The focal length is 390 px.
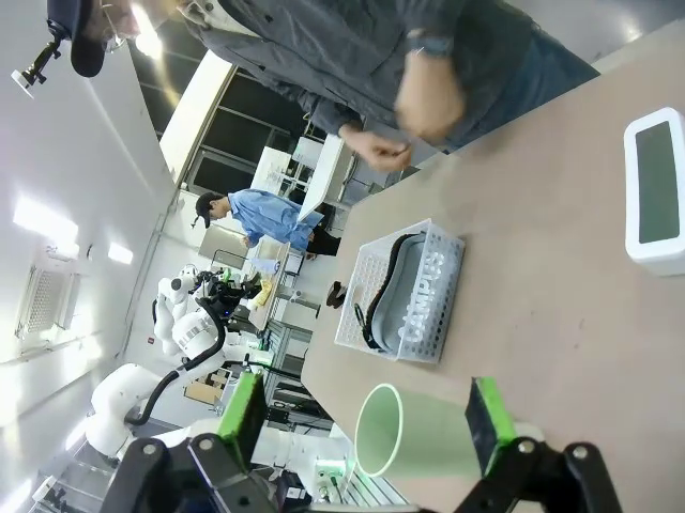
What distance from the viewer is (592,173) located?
14.32 inches

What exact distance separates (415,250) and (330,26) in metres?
0.385

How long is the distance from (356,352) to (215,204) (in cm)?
211.1

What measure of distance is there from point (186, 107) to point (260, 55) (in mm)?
5494

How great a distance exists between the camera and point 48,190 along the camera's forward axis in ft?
6.839

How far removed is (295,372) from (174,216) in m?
3.996

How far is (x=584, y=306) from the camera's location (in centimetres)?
33.3

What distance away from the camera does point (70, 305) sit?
288.1 cm

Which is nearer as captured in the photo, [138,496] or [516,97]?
[138,496]

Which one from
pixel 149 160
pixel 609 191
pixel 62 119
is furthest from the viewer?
pixel 149 160

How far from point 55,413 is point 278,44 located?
405.0 centimetres

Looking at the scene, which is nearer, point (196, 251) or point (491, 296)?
point (491, 296)

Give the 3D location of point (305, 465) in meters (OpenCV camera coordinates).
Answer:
(-0.104, 0.543, 0.959)

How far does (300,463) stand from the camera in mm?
957

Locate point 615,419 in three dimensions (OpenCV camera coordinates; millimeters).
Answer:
(234, 131, 254)

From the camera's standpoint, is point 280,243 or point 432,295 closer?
point 432,295

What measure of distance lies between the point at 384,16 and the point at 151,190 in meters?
4.717

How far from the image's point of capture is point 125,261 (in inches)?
168.18

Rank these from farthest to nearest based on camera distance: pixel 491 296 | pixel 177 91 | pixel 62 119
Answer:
pixel 177 91 > pixel 62 119 > pixel 491 296

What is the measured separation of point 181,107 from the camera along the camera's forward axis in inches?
204.30

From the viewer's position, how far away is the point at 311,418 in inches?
98.70

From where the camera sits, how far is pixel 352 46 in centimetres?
55.3

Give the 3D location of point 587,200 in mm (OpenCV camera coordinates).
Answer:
(270, -74, 365)
